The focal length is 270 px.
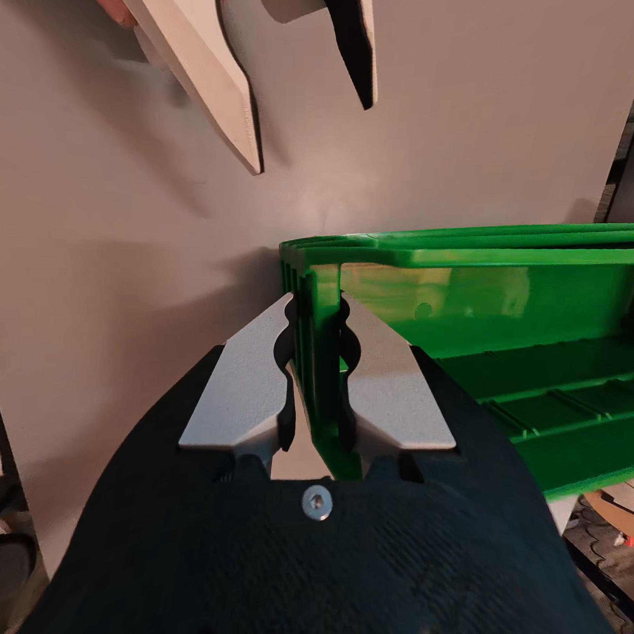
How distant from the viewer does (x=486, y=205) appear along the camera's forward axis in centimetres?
26.8

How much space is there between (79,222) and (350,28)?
8.20 inches

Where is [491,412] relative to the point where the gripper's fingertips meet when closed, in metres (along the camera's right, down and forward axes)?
(0.107, 0.073, 0.010)

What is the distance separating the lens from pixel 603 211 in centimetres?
32.0

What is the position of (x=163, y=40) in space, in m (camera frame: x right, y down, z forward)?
(-0.045, -0.082, 0.079)

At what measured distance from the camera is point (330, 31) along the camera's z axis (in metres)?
0.20

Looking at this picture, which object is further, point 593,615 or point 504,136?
point 504,136

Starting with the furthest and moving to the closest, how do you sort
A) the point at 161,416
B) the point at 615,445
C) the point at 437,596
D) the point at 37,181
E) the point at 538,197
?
the point at 538,197 → the point at 37,181 → the point at 615,445 → the point at 161,416 → the point at 437,596

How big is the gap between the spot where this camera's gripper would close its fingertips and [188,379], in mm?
88

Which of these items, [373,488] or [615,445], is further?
[615,445]

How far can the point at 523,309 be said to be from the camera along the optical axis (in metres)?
0.23

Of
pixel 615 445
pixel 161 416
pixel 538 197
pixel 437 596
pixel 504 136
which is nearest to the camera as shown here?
pixel 437 596

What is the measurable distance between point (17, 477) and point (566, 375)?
0.54 metres

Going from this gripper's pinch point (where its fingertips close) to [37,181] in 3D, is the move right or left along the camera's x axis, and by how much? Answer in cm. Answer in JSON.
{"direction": "left", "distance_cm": 18.9}

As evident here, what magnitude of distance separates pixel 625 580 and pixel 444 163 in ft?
14.52

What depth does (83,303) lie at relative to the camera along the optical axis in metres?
0.21

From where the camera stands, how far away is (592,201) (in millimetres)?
299

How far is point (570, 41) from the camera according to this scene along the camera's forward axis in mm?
242

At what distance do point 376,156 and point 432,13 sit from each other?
0.11 m

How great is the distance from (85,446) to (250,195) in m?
0.26

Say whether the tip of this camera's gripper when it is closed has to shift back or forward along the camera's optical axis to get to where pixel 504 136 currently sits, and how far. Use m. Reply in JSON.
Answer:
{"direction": "forward", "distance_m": 0.099}

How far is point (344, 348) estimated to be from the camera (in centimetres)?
10.7

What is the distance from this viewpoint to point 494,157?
0.839ft

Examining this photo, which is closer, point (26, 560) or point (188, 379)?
point (188, 379)

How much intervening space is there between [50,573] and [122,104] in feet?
1.40

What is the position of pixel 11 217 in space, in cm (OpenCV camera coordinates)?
(-20.8, -6.8, 18.1)

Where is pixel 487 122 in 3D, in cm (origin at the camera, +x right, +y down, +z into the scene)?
(15.7, -17.9, 24.4)
